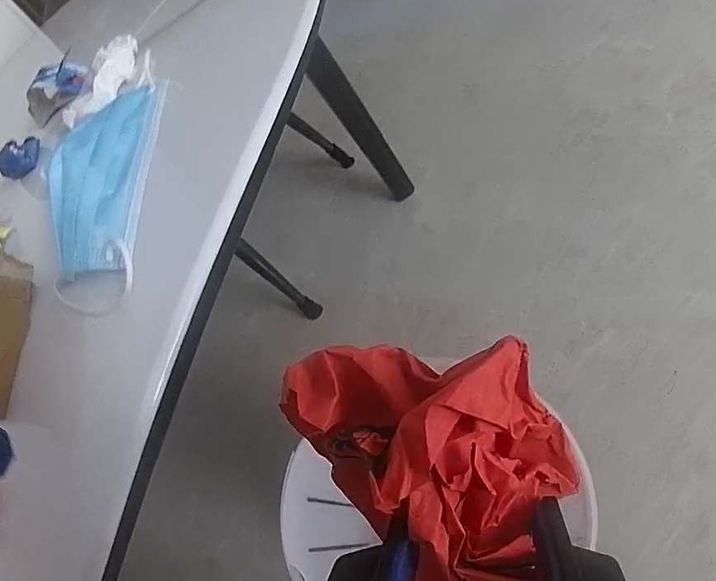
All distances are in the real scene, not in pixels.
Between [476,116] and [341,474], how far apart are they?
121.4 cm

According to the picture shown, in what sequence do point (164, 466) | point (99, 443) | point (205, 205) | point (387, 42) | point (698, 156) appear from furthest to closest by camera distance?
point (387, 42), point (164, 466), point (698, 156), point (205, 205), point (99, 443)

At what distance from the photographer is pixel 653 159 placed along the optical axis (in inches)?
37.82

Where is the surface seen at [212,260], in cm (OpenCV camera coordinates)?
(-6.6, -1.5, 22.4)

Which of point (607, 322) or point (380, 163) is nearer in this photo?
point (607, 322)

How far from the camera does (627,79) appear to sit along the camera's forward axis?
42.79 inches

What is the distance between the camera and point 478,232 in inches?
40.59

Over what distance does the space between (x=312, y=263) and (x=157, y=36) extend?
31.04 inches

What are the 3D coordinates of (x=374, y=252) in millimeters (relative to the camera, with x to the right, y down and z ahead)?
(34, -82, 1105)

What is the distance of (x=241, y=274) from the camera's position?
1.227m

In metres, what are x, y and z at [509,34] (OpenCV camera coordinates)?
(0.389, -0.768, 1.303)

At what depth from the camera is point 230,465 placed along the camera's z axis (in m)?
1.014

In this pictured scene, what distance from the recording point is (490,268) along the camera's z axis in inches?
38.77

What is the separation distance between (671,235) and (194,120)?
3.034ft

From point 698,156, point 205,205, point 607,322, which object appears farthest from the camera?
point 698,156

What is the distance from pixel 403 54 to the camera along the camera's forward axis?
4.611ft

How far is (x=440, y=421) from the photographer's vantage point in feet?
0.282

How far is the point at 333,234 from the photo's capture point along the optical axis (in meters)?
1.170

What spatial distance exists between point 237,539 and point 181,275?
896 mm

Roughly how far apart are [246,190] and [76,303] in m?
0.116

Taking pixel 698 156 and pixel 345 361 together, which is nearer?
pixel 345 361

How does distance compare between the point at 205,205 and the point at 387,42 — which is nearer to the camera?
the point at 205,205
